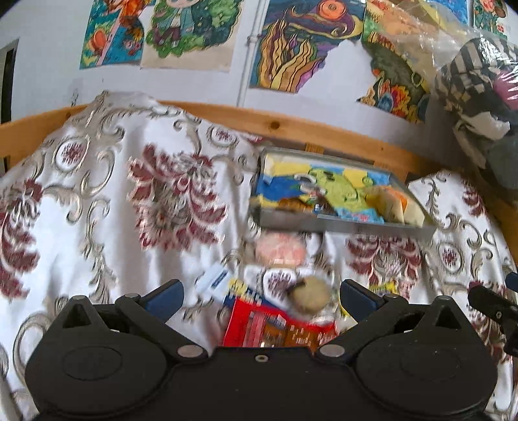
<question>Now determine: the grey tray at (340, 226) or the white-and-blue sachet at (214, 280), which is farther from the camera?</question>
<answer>grey tray</answer>
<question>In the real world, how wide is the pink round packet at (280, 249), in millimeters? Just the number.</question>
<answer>76</answer>
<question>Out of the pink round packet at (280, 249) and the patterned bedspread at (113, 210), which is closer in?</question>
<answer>patterned bedspread</answer>
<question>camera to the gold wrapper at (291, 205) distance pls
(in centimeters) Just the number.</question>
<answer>38</answer>
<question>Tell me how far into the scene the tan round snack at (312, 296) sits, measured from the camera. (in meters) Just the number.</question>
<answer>0.28</answer>
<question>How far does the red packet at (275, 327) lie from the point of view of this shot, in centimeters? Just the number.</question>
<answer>25</answer>
